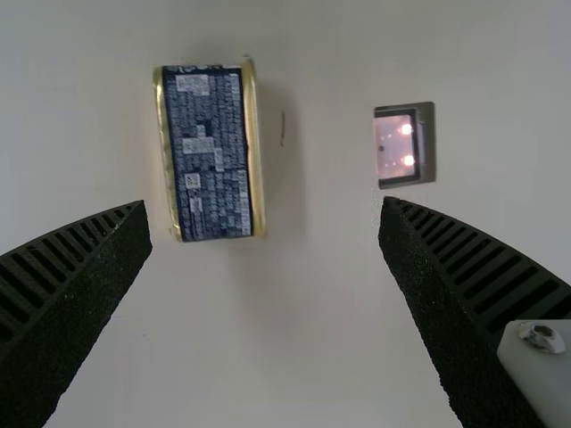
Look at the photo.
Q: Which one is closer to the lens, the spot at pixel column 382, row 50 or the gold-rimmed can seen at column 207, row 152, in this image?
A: gold-rimmed can seen at column 207, row 152
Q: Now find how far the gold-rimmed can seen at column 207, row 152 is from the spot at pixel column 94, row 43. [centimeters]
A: 10.1
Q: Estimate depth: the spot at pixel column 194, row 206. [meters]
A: 0.185
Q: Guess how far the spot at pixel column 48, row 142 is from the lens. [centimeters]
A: 20.5
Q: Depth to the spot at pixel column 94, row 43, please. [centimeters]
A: 20.2
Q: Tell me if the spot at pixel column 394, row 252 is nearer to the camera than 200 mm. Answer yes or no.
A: yes
